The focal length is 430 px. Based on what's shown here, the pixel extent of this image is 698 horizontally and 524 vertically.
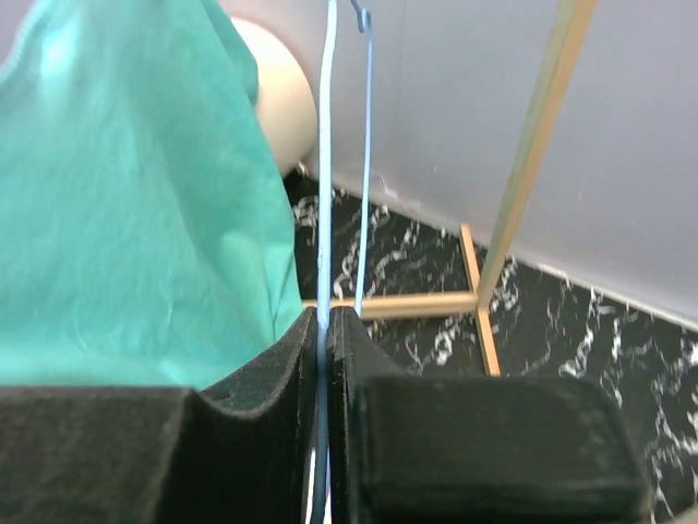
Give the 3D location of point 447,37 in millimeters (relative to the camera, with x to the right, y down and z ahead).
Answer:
(109, -254, 473)

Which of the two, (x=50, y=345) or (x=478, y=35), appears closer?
(x=50, y=345)

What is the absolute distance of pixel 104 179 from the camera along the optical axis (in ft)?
0.945

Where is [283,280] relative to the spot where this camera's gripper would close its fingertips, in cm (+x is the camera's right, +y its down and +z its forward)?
(-8.2, 0.2, 43.4)

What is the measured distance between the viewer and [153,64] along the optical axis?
0.358 m

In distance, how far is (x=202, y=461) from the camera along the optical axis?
0.134ft

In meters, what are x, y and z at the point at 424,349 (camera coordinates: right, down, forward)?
(0.100, 0.111, 0.572)

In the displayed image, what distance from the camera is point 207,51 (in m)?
0.429

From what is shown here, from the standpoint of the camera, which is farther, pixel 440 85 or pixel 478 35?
pixel 440 85

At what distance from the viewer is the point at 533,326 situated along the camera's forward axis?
1.880 ft

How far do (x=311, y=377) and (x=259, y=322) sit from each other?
454 mm

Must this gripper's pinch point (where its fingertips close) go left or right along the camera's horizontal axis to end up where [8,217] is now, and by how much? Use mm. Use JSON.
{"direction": "left", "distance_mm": 168}

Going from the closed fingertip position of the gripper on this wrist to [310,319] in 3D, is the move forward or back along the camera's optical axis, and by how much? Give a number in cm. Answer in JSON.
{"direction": "back", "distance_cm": 2.4}

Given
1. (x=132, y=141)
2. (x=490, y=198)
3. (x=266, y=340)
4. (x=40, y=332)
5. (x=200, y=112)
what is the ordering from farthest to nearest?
(x=490, y=198), (x=266, y=340), (x=200, y=112), (x=132, y=141), (x=40, y=332)

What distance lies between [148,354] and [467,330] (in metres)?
0.404

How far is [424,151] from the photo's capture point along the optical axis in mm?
612

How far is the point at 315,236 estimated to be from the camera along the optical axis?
0.697 meters

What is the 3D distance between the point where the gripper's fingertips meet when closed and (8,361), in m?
0.182

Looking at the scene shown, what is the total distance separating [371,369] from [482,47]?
0.474 metres

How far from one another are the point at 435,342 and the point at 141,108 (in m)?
0.432

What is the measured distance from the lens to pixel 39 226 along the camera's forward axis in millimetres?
236

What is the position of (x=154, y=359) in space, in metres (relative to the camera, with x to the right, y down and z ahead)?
(-0.151, 0.072, 0.330)

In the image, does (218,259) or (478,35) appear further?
(218,259)

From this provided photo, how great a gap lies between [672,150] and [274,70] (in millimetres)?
486

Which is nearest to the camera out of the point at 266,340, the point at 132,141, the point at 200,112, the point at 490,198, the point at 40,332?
the point at 40,332

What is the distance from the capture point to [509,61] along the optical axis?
0.456 metres

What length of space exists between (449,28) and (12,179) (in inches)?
17.01
